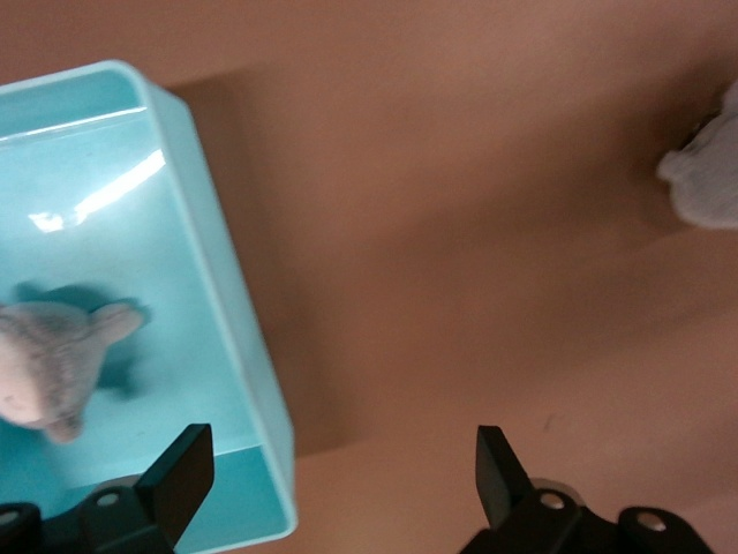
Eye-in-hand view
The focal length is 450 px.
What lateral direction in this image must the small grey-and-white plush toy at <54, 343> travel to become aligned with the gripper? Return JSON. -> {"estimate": "right"}
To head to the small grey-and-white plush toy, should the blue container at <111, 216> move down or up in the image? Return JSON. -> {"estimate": "down"}
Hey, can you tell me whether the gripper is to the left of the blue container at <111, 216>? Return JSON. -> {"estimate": false}
